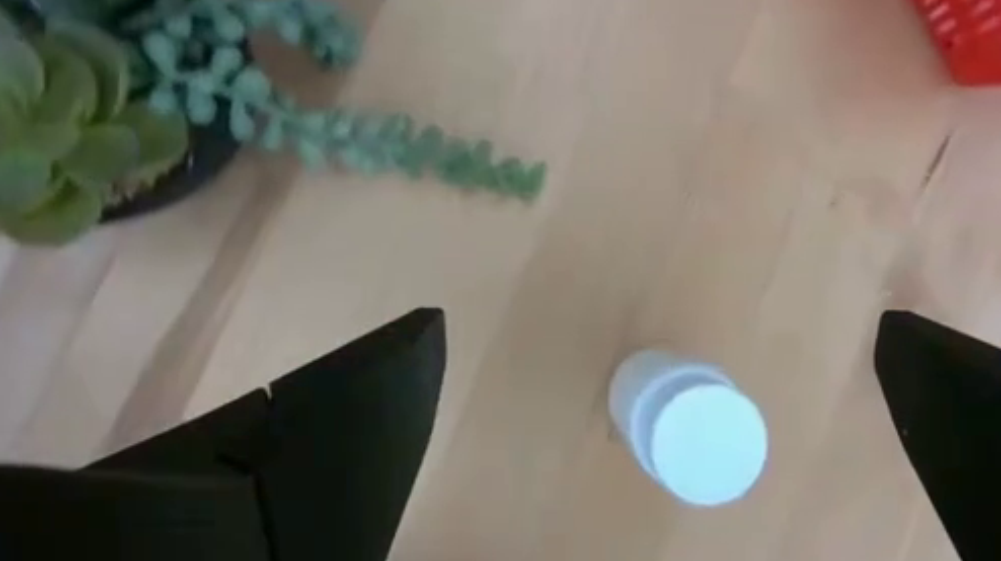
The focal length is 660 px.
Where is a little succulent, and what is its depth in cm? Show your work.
Position in the image: (49, 75)
Edge pixels: (56, 25), (56, 244)
Span in the image = 244 - 25 = 219 px
Actual span ~ 5.9 cm
Distance from the camera = focal length * actual span / span in the image = 660 * 5.9 / 219 = 17.8 cm
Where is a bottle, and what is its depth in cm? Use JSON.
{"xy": [689, 430], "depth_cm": 19.7}
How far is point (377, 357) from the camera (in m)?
0.08
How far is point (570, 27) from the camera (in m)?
0.28
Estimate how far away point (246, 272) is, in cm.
25.1
